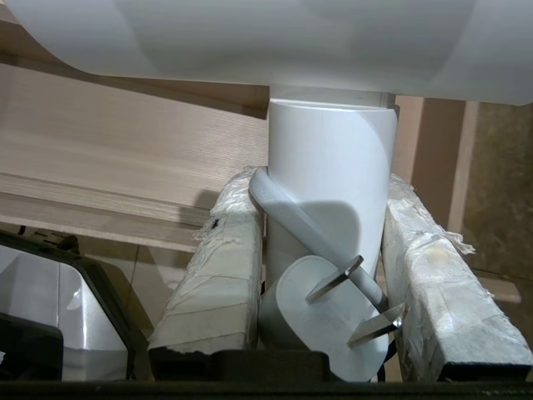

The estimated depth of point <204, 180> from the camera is 53.3 cm.
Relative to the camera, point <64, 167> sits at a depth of 51.8 cm.
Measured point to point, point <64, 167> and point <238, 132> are 24.8 cm apart.
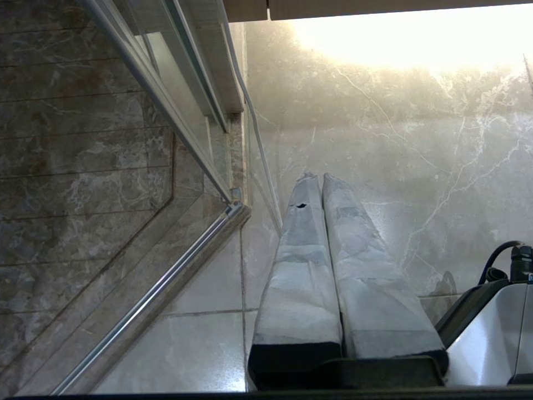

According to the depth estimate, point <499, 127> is 65.8 cm from the camera.
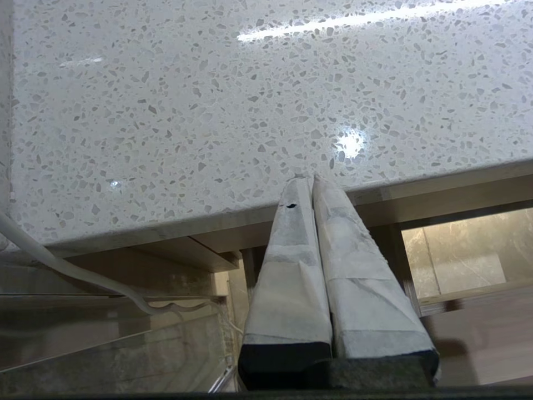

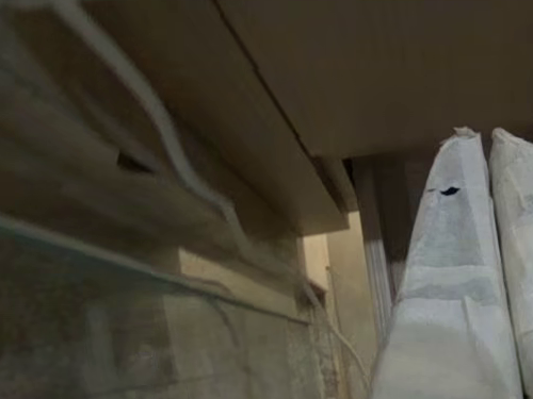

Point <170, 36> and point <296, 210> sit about 37.1 cm from each other.
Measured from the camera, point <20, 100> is 30.0 cm away.
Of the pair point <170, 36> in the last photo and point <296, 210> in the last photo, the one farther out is point <296, 210> in the last photo.
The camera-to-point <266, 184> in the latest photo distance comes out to 60.0 cm.
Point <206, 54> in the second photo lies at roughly 46.9 cm from the camera.
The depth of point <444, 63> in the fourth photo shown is 40.3 cm.
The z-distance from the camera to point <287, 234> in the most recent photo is 73.8 cm.
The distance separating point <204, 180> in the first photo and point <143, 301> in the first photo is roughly 36.6 cm.
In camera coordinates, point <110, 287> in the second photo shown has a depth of 56.1 cm.
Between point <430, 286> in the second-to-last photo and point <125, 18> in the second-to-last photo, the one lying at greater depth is point <430, 286> in the second-to-last photo.
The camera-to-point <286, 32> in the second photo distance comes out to 70.8 cm.
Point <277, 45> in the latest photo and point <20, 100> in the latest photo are 12.5 cm apart.
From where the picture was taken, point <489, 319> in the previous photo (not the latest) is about 70.8 cm away.
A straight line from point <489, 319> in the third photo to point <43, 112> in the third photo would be 82.3 cm long.
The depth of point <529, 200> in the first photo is 46.0 cm.
